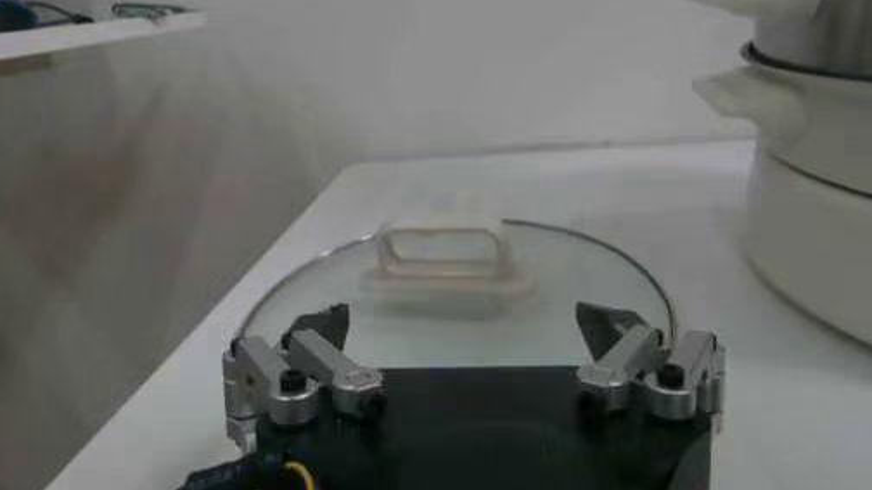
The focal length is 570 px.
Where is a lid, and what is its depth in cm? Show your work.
Pixel: (454, 307)
Edge pixels: (264, 298), (660, 289)
Size in the image = √((660 − 264)² + (298 − 289)²) = 396 px
Actual size ≈ 28.7 cm
Distance = focal length × actual size / size in the image = 570 × 28.7 / 396 = 41.3 cm
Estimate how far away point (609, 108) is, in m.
0.68
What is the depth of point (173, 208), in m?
0.82
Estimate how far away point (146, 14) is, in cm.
52.6
